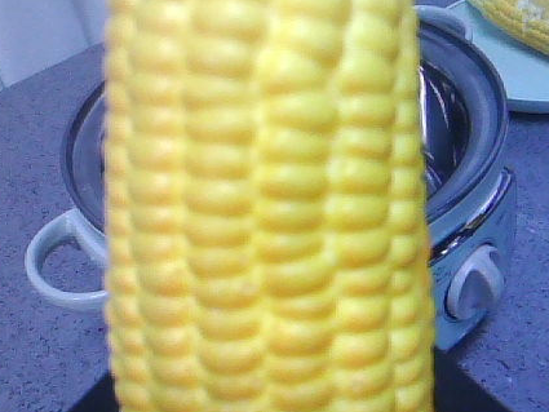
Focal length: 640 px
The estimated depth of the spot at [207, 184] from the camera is 7.6 centimetres.
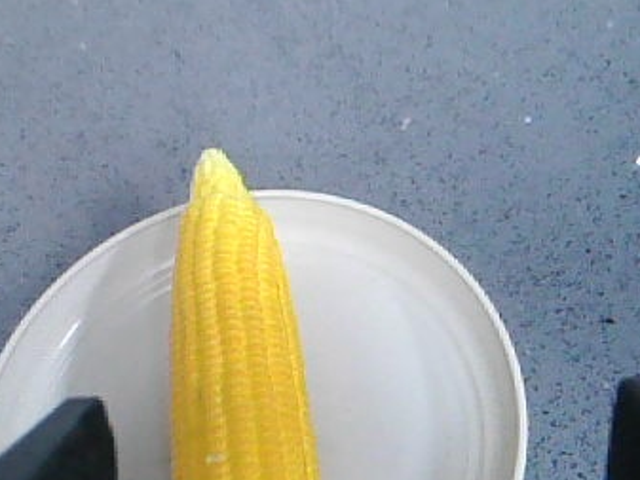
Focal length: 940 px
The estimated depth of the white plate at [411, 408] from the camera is 35.5 centimetres.
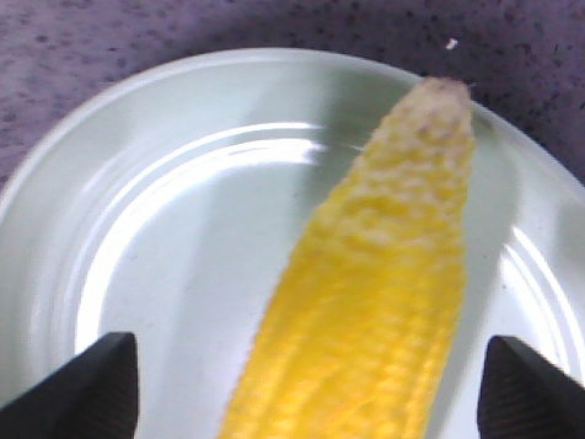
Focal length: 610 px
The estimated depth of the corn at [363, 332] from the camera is 12.0 centimetres.
